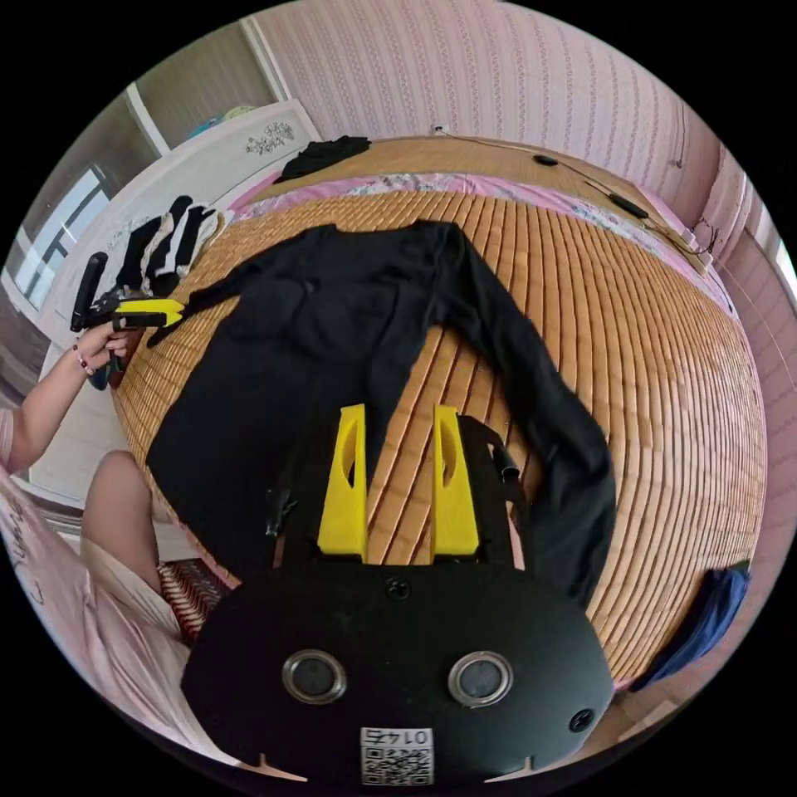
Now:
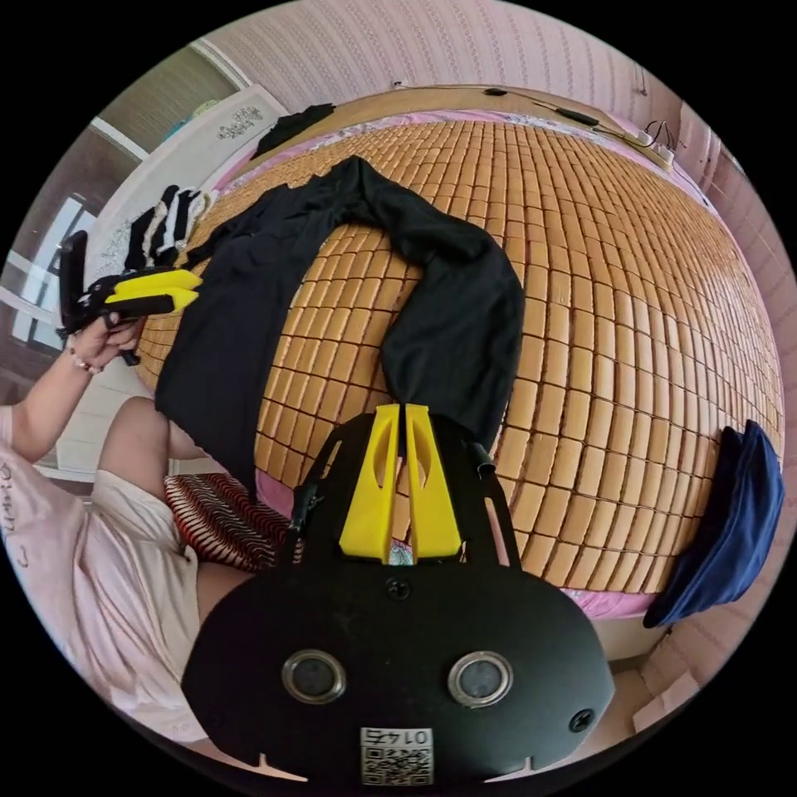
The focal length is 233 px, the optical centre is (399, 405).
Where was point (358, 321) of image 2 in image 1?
hidden
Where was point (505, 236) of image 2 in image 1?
[611, 432]
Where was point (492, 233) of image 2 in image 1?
[601, 427]
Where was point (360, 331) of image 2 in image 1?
hidden
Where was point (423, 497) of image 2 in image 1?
moved
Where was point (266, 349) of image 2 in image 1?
hidden
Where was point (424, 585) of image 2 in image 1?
on the gripper
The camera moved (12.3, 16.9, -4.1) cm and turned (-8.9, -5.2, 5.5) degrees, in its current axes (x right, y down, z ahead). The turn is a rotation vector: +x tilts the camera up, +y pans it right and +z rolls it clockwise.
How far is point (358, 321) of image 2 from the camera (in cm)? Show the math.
Same point in image 1: hidden, so can't triangulate
Depth by eye ≈ 23.0 cm
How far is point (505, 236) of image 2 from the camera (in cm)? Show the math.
Same point in image 1: (611, 432)
Lens distortion: too large to triangulate
Depth by eye ≈ 20.6 cm
